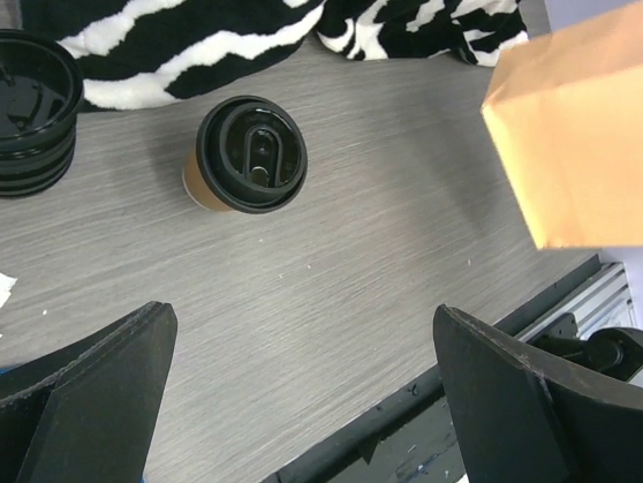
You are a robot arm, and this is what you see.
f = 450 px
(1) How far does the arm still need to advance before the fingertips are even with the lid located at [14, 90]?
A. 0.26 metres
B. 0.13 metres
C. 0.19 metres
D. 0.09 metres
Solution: C
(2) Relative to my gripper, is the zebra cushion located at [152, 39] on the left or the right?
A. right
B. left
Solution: B
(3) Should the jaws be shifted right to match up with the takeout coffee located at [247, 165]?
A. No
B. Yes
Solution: A
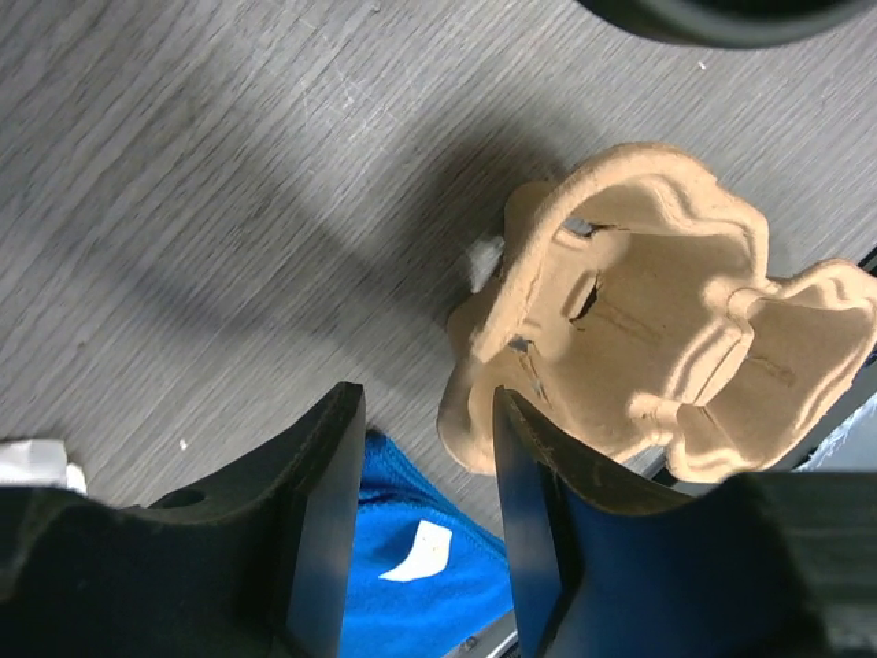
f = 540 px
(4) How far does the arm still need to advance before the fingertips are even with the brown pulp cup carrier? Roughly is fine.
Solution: 0.04 metres
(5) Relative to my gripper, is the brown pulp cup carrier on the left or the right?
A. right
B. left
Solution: A
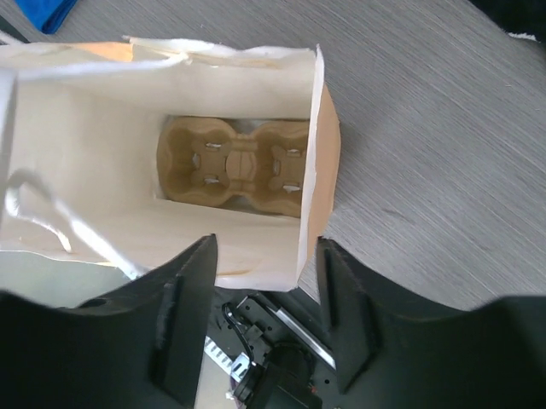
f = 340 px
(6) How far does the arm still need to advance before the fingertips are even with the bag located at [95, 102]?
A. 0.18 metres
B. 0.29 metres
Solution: A
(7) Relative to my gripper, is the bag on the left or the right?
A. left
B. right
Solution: A
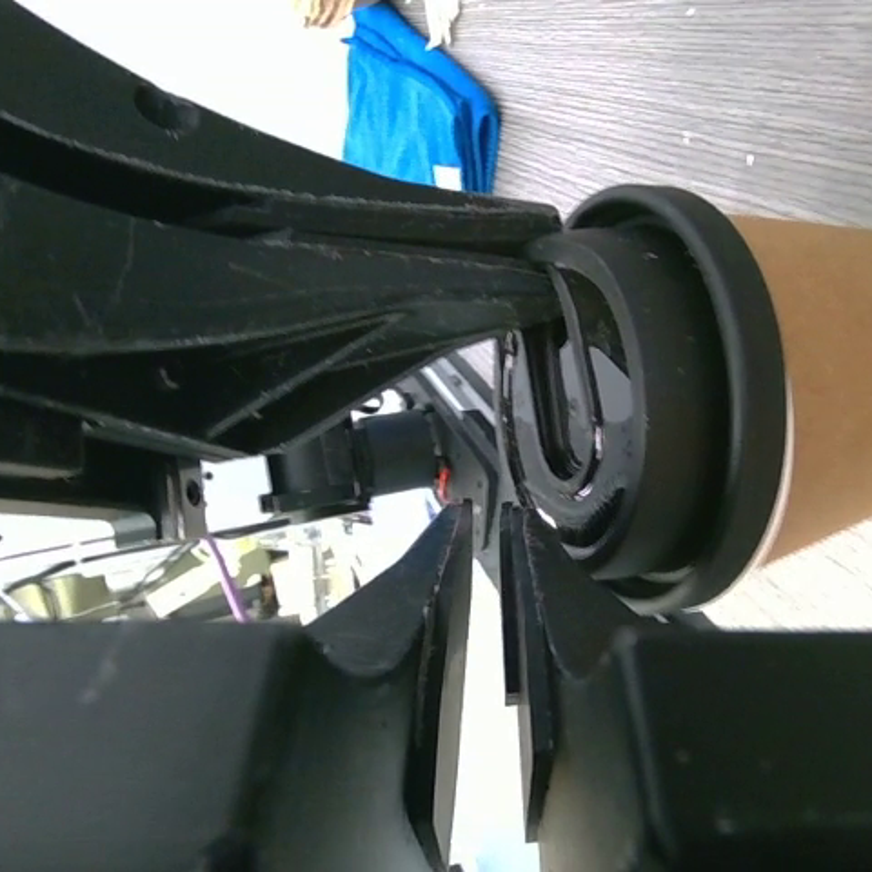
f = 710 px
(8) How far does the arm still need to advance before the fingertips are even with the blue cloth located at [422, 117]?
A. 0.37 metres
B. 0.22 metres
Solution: A
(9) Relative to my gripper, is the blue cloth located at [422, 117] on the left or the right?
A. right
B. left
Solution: B
